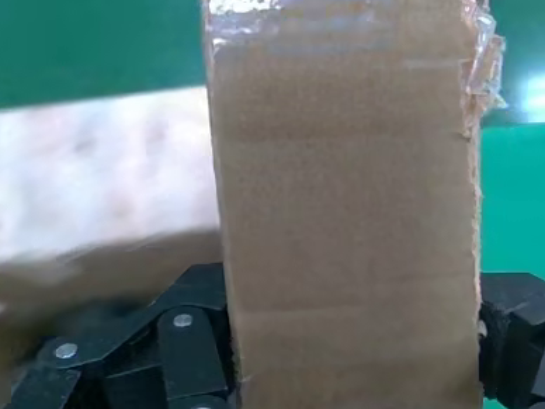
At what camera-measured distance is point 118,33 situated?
2.374 feet

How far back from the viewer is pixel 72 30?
0.727 metres

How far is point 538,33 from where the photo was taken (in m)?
0.691

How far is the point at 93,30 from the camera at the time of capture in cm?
72.6
